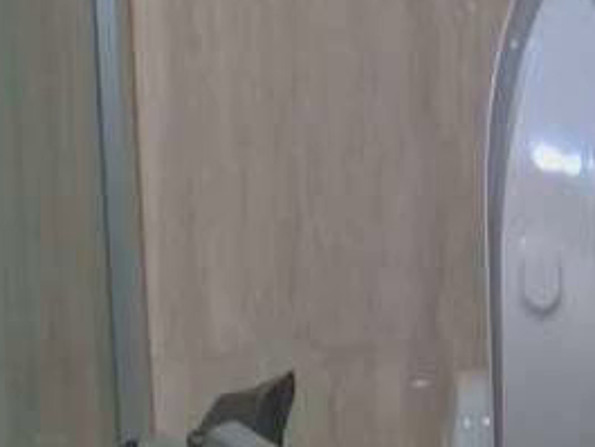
Where along the depth axis is pixel (x=360, y=3), counting from the camera? [centimetres] approximately 89.2 centimeters
Find which of pixel (x=517, y=342) and pixel (x=456, y=268) lies farther from the camera. pixel (x=456, y=268)
How far back from the lens is the toilet lid @ (x=564, y=207)? [centimetres] approximately 55.9 centimeters
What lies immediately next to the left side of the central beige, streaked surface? A bluish-grey strip.
Determine the distance from pixel (x=346, y=212) to the toilet lid @ (x=564, y=207). [centimetres] approximately 39.0 centimeters
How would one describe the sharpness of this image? The image is rather soft and blurry, with little fine detail.
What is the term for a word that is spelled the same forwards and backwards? Such a word is called a palindrome.
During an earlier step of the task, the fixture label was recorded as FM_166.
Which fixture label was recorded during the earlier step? The recorded fixture label was FM_166.
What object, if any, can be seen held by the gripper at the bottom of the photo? No object can be seen held by the gripper.
